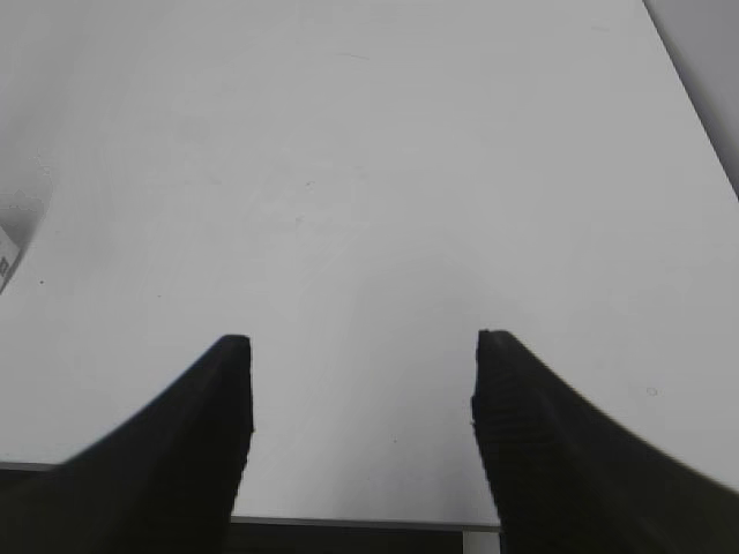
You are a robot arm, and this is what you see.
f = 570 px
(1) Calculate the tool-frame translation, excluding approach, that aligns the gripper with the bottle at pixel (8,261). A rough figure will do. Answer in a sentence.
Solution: The gripper should go 24 cm left and 9 cm down.
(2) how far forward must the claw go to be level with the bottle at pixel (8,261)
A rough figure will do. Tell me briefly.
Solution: 27 cm from the fingertips.
